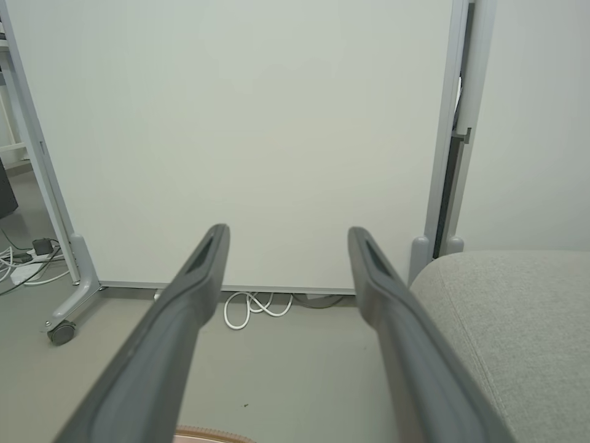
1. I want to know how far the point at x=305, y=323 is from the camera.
84.4 cm
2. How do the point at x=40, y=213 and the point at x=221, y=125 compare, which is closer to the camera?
The point at x=221, y=125
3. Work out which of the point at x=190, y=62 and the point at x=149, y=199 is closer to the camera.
The point at x=190, y=62
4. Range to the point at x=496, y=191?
69.1 cm
